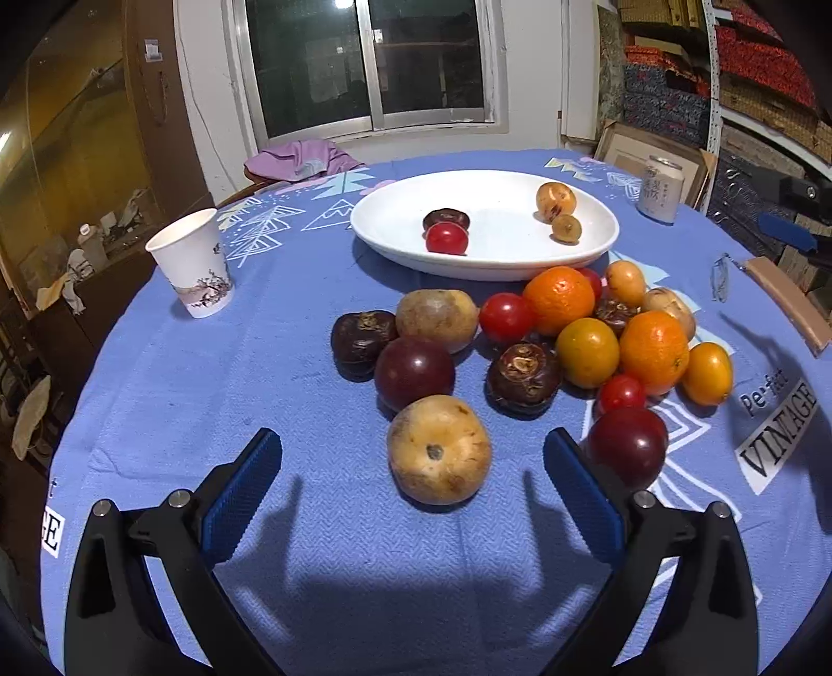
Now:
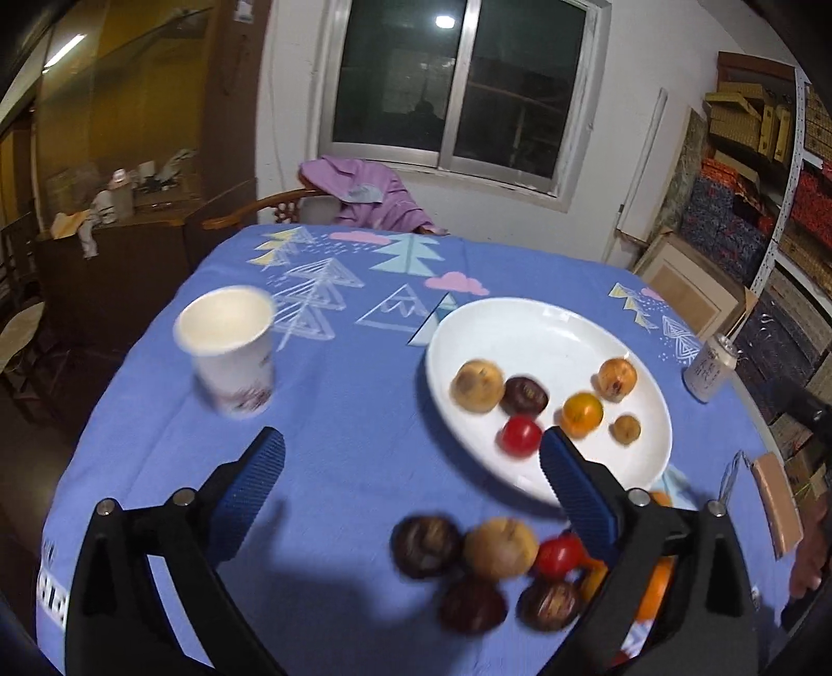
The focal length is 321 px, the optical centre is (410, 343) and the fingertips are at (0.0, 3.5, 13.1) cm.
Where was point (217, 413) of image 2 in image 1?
[190, 319]
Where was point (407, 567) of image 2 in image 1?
[345, 350]
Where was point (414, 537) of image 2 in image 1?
[347, 323]
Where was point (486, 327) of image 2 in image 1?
[408, 192]
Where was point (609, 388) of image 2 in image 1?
[547, 212]
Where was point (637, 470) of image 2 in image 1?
[582, 251]
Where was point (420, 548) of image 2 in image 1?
[355, 330]
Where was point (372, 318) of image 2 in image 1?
[313, 225]
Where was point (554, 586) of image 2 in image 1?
[513, 345]
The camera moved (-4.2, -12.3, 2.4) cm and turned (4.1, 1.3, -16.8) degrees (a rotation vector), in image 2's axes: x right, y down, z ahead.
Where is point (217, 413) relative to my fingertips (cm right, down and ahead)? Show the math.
Match in image 1: (190, 319)
Lens distortion: too large to triangulate
Estimated depth ~ 22.2 cm
Right of the camera ~ -15.8 cm
Down from the camera ~ 5.8 cm
From the fingertips = (right, down, depth) - fingertips = (-15.8, 5.8, 22.2) - (0.0, 3.5, 13.1) = (-15.8, 2.3, 9.1) cm
Between the fingers? no
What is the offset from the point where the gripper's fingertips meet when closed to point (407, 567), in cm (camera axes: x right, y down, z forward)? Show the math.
Match in image 1: (345, 350)
Lens distortion: too large to triangulate
Estimated depth ~ 15.1 cm
Right of the camera ~ -0.2 cm
Down from the camera ~ 12.9 cm
From the fingertips = (right, down, depth) - fingertips = (-0.2, 12.9, 15.1) - (0.0, 3.5, 13.1) = (-0.2, 9.4, 2.0) cm
Between the fingers? no
